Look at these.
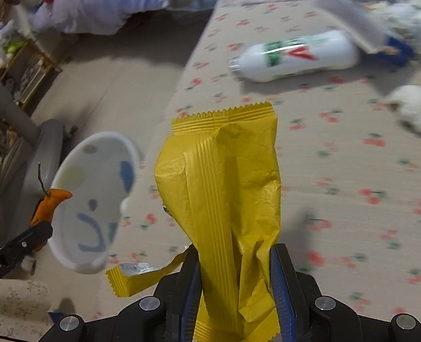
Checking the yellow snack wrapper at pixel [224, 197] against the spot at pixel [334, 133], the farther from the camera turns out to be the spot at pixel [334, 133].
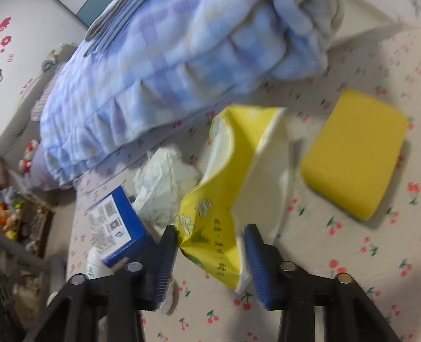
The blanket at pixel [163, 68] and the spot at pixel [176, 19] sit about 0.050 m from each other.
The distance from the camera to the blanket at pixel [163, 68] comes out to 0.159 m.
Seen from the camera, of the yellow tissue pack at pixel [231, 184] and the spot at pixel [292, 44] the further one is the spot at pixel [292, 44].
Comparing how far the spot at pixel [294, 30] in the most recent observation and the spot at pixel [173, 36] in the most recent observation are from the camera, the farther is the spot at pixel [173, 36] in the most recent observation.
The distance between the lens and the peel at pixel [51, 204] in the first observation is 0.240 m.
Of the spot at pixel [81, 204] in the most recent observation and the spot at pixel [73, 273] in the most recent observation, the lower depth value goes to the spot at pixel [73, 273] in the most recent observation.
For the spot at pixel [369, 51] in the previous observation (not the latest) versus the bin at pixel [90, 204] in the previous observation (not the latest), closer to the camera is the spot at pixel [369, 51] in the previous observation (not the latest).
